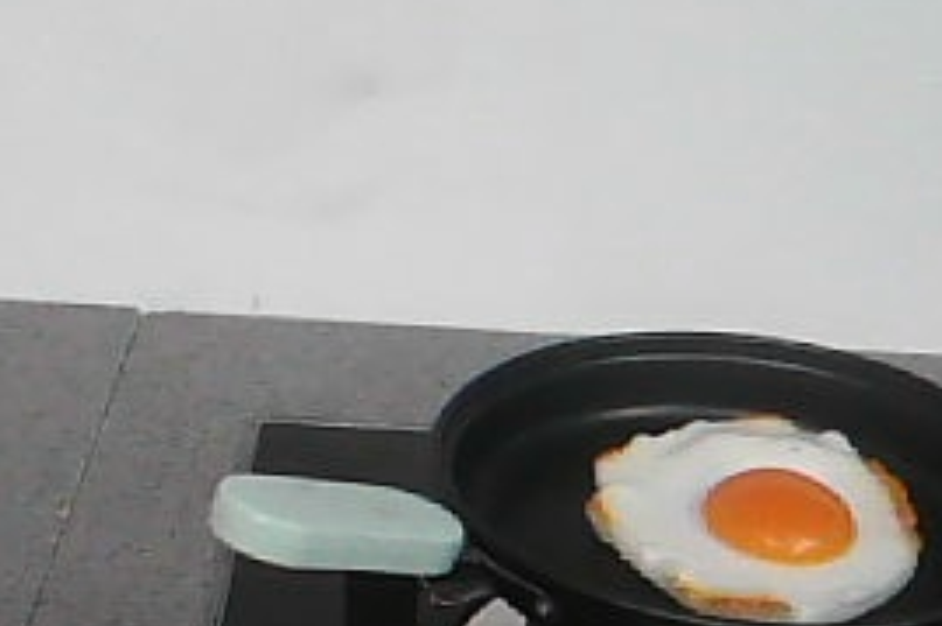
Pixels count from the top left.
**Question:** If the robot exchanged the positions of the fried egg located at x=758, y=515 and the pan handle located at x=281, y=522, would the pan handle appear on the right or left of the fried egg located at x=758, y=515?
**Answer:** right

**Question:** Suppose two grippers wait at opposite side edges of the image. Which one, left or right, has the shorter reach to the pan handle?
**Answer:** left

